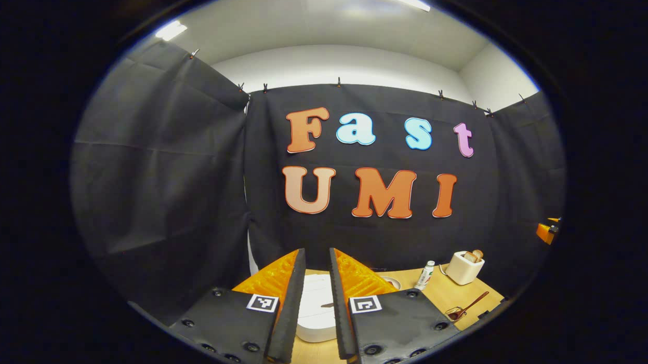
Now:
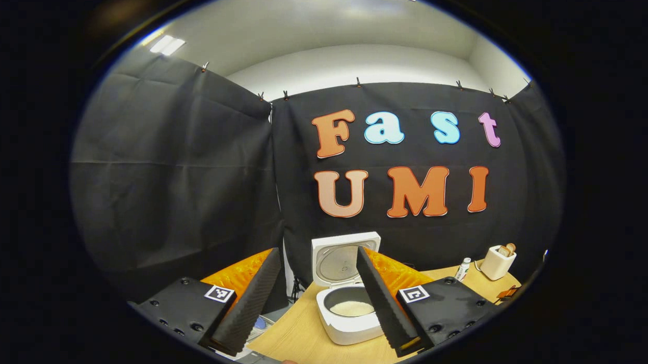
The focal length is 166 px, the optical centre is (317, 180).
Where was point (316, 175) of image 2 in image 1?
[284, 170]
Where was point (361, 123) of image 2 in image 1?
[334, 122]
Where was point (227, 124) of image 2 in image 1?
[203, 112]
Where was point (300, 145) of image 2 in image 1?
[272, 139]
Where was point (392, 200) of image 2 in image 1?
[358, 200]
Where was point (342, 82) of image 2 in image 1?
[323, 80]
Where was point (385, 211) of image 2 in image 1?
[350, 210]
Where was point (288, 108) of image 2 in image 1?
[265, 101]
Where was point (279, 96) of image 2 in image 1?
[259, 89]
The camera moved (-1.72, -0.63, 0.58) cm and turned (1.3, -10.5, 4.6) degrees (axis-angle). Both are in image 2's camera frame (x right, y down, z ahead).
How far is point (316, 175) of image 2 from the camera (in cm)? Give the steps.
Match in image 1: (284, 170)
Lens distortion: small
Corrected for the turn = (284, 170) rotated by (-1.3, 10.5, -4.6) degrees = (314, 175)
Disparity in x = 314 - 316 = -2 px, too small to triangulate
Depth ~ 104.9 cm
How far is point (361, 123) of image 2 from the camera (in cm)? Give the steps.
Match in image 1: (334, 122)
Lens distortion: too large to triangulate
Depth ~ 94.3 cm
